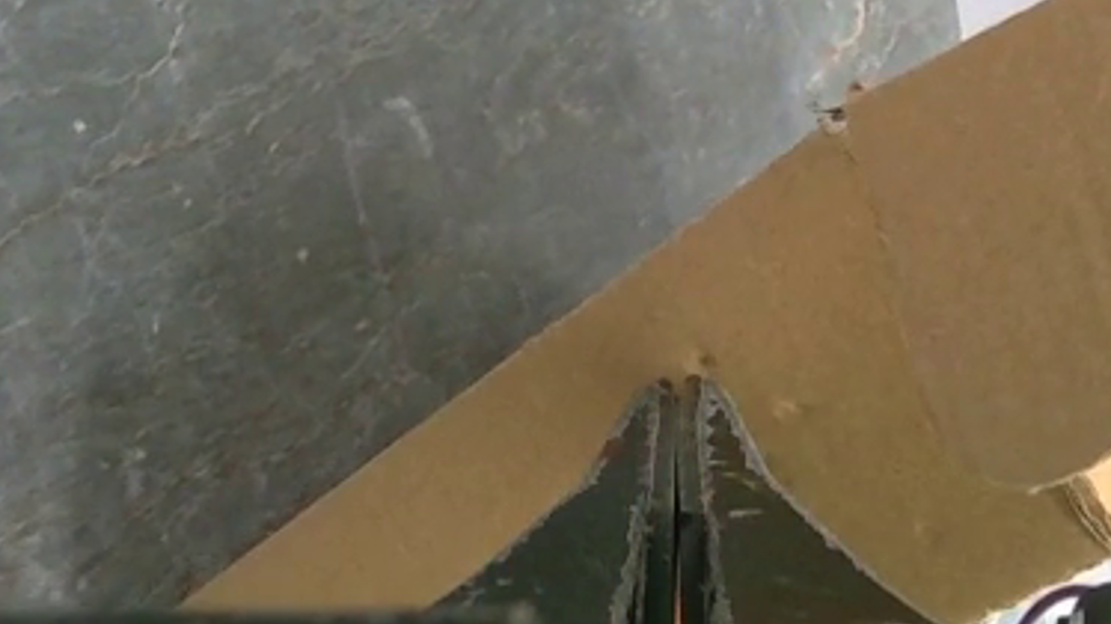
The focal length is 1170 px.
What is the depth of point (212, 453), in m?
0.262
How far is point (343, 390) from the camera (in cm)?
29.7
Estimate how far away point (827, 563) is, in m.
0.088
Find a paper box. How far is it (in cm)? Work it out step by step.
Position in the image: (955, 307)
Endpoints: (736, 194), (1032, 589)
Apparent span = √((1032 - 736)² + (589 - 194)²) = 494 px
Real span ≈ 6.4 cm
Depth = focal length · real span / apparent span = 1170 · 6.4 / 494 = 15.2 cm
